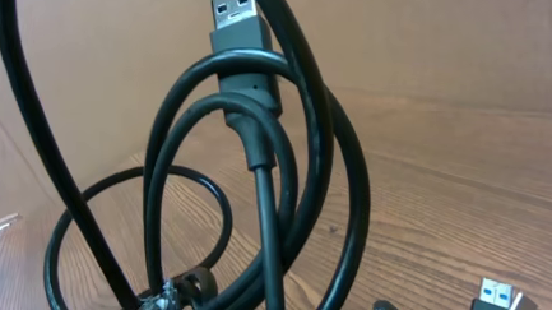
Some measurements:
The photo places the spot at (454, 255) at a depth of 0.365 metres.
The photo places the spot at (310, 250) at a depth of 0.443 metres.
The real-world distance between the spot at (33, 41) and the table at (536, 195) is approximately 0.918 metres.
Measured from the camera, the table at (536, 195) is 0.394 metres away.
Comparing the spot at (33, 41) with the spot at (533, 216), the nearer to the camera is the spot at (533, 216).
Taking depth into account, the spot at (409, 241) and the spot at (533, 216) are 0.112 metres apart.
